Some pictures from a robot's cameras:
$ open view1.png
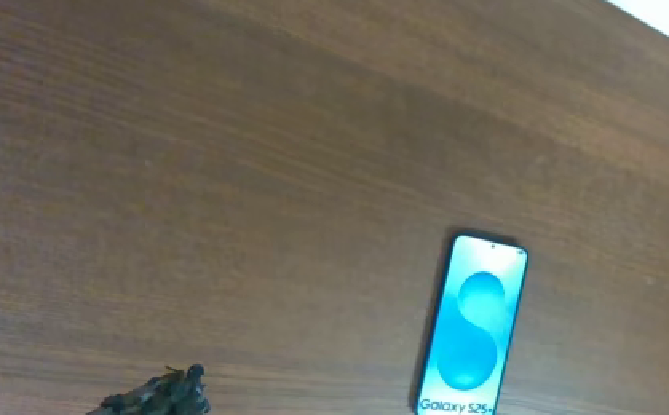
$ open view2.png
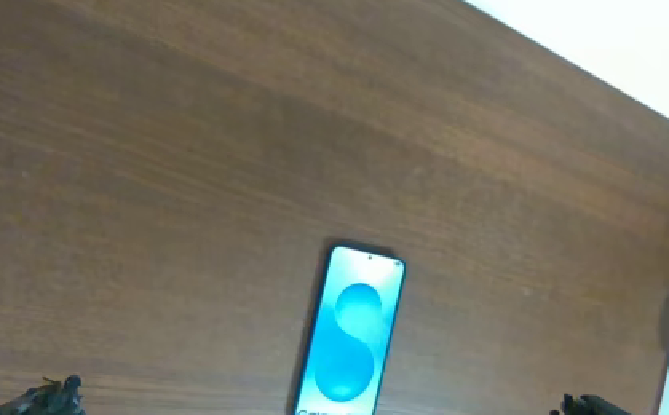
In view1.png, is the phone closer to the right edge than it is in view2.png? yes
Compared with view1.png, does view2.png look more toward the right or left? right
